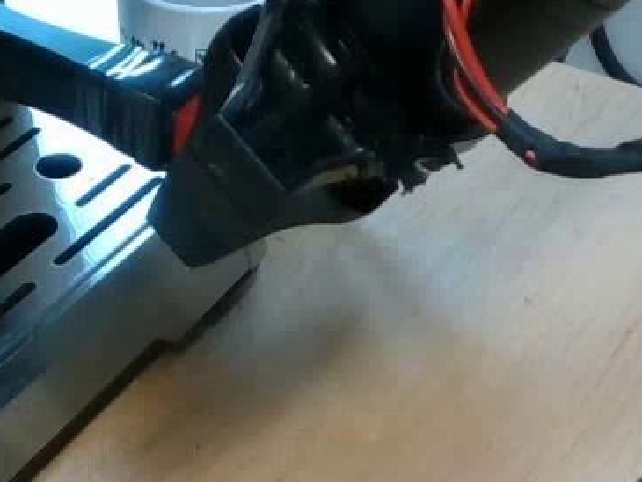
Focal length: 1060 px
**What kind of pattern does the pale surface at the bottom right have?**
Faint wood grain

**At what distance from the camera does the surface at column 74, row 310 appear? Measure in centimetres.**
37.3

**Is the surface at column 403, row 310 more remote from the camera than the surface at column 58, row 238? True or false?**
True.

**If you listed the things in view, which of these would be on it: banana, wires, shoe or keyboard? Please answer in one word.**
Wires

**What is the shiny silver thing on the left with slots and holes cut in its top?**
It's a slotted metal tray or cover, with a shiny silver finish.

